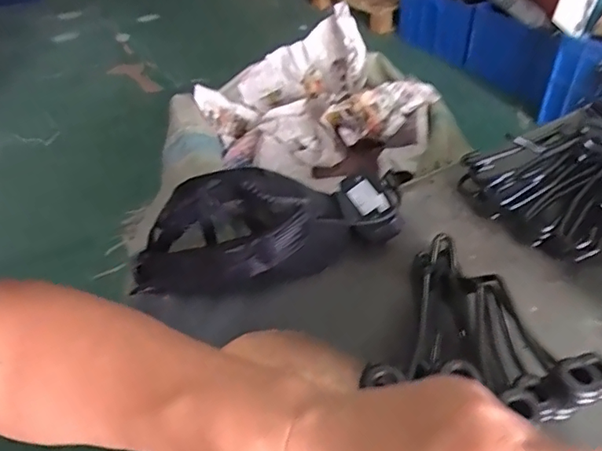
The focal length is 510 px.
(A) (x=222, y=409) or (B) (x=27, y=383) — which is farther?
(B) (x=27, y=383)

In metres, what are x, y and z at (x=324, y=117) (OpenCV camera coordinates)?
(0.044, -0.200, 0.946)

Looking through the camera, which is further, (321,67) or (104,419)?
(321,67)

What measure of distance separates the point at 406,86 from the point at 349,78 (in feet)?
0.63

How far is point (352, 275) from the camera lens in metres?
0.56

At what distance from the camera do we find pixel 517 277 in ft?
1.75

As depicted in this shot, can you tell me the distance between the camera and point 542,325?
484 millimetres

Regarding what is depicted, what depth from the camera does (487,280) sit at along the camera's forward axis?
1.499 feet

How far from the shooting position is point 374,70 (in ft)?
3.54

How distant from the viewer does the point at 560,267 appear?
0.55m

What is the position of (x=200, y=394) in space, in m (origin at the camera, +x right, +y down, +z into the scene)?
(-0.042, 0.071, 0.214)

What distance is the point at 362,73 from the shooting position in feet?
3.55

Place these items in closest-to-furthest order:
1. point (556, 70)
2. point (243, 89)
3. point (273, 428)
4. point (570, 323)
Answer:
point (273, 428) → point (570, 323) → point (243, 89) → point (556, 70)

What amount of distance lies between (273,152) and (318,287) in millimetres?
466

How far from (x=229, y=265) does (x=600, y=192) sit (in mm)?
404

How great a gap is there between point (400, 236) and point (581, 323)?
19.7 cm

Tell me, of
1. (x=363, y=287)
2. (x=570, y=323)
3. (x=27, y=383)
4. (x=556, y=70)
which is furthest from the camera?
(x=556, y=70)

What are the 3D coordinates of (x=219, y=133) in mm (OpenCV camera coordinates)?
(-158, -179, 989)

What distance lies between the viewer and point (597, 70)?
0.74m

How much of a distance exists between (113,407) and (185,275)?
11.41 inches

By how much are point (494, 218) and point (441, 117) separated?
0.35m

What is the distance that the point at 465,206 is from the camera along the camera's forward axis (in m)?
0.62

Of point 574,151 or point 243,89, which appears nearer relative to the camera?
point 574,151
